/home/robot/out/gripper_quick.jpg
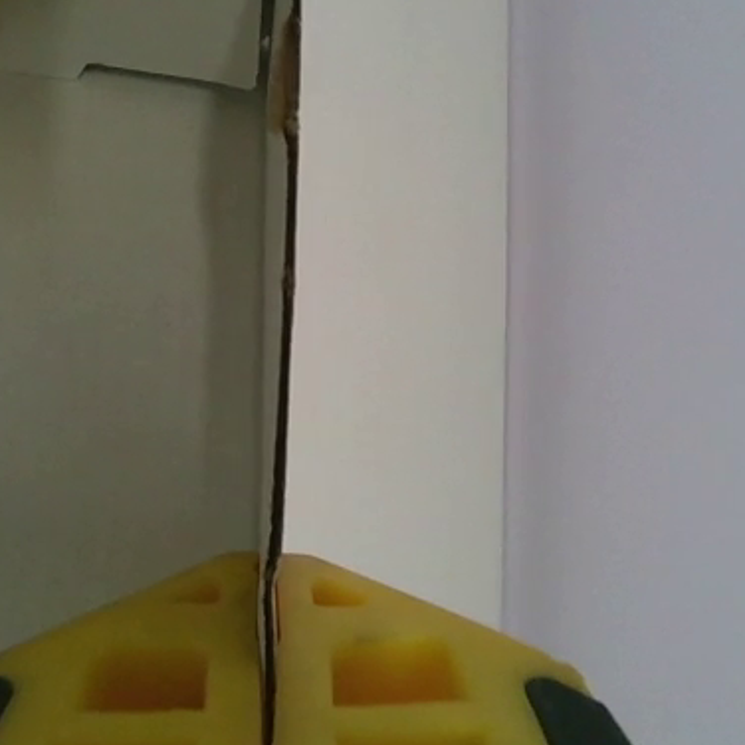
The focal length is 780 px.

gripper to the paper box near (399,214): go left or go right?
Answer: Pretty sure it's right.
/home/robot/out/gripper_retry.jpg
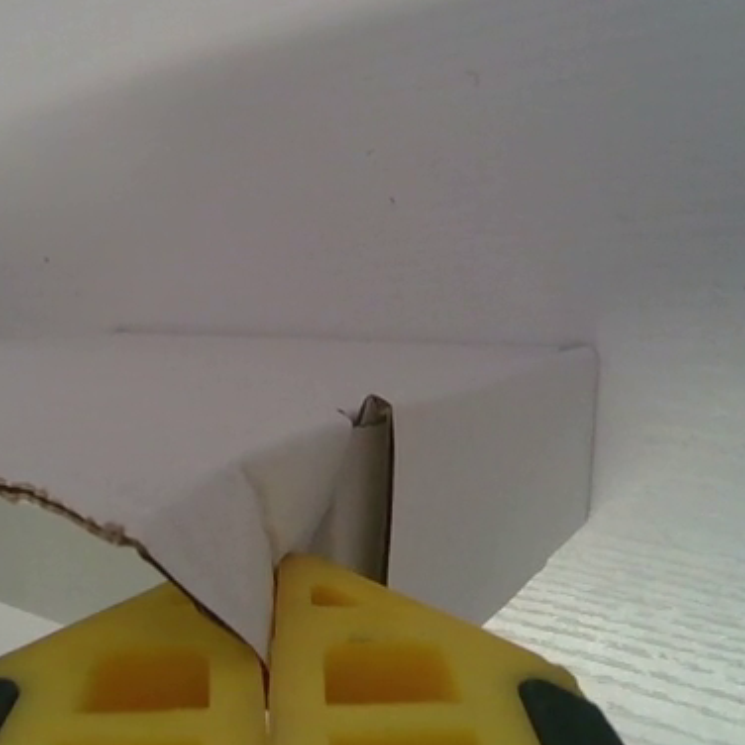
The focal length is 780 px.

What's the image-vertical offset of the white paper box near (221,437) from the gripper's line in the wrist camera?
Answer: 0.7 inches up relative to the gripper axis.
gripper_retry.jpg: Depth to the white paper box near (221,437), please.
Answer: Approximately 3.6 inches.
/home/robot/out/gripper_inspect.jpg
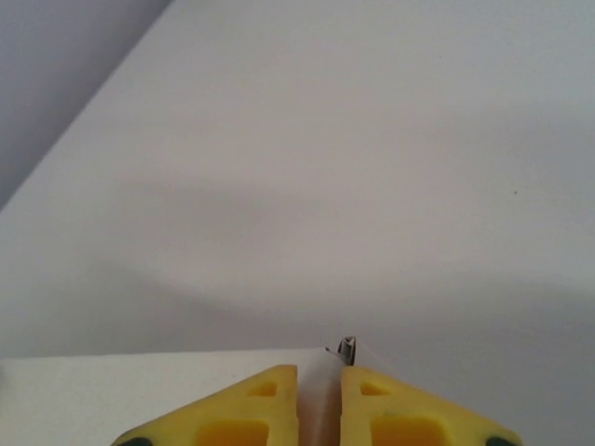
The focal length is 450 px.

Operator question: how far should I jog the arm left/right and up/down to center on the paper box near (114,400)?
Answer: Jog 2.4 inches left and 1.4 inches down.
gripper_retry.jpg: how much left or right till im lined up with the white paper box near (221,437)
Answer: Close to 0.2 inches left.
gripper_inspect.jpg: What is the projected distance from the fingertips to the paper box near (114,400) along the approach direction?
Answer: It's 1.1 inches.
